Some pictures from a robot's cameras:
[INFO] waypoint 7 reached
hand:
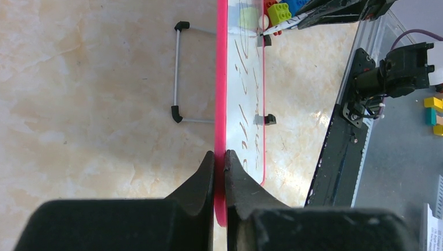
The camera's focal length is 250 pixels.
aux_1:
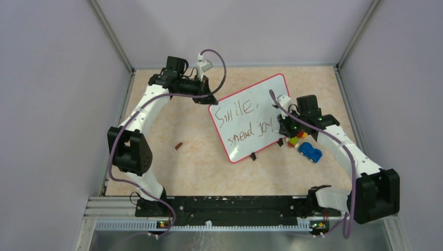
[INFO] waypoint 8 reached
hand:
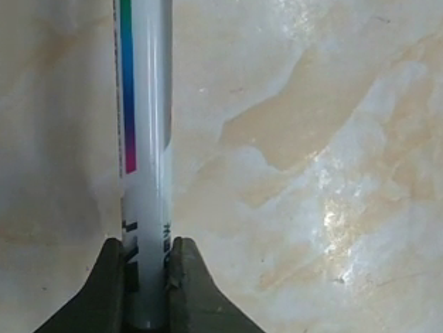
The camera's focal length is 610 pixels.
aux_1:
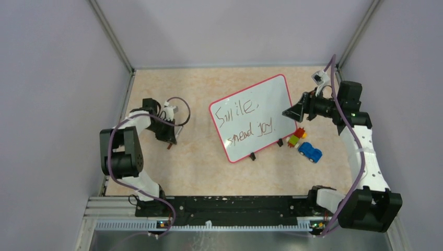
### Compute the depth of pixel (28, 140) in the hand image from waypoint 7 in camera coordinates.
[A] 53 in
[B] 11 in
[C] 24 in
B

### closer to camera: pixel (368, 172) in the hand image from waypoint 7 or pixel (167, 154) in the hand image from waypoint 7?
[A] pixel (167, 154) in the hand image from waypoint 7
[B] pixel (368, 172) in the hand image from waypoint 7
A

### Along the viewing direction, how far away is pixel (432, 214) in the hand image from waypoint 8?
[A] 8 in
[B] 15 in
A

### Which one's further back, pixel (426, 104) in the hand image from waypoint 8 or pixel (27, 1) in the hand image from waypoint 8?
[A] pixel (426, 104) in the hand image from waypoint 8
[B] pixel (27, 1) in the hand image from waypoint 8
A

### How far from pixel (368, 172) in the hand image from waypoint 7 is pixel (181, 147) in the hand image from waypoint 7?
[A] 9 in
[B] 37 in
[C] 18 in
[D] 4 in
C

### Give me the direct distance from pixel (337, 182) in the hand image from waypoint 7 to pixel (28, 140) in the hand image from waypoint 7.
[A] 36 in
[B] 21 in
B

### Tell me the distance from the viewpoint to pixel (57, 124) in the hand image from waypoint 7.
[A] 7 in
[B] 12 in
B

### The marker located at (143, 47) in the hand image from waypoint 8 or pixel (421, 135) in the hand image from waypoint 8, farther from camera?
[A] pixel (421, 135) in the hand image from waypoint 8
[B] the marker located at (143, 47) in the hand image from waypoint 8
A

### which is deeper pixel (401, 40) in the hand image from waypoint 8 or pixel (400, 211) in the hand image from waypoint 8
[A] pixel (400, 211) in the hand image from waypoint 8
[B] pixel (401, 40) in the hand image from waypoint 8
A

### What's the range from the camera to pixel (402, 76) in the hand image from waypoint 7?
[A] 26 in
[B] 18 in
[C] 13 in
B

